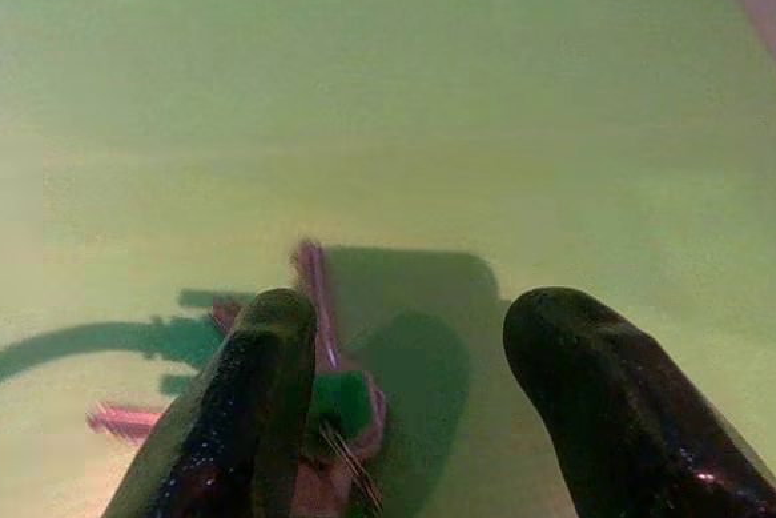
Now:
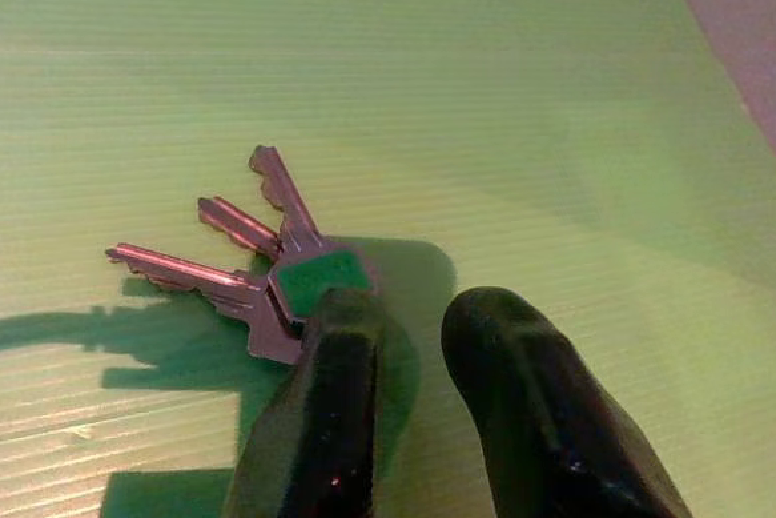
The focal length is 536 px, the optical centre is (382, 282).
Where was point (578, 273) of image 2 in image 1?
hidden
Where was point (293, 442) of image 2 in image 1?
on the gripper
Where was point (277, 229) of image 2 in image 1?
moved
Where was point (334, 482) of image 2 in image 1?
on the gripper
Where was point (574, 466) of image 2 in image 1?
on the gripper
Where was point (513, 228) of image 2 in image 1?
hidden
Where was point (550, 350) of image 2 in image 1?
on the gripper
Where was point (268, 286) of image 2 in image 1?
moved
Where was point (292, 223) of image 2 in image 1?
moved
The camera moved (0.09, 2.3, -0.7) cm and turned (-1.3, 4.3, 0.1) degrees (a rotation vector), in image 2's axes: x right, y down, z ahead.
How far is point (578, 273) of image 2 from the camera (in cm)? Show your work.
In image 1: hidden, so can't triangulate
Depth by eye: about 15.2 cm
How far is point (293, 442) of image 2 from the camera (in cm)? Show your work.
In image 1: it moves with the camera, so can't triangulate
Depth by eye: about 6.3 cm
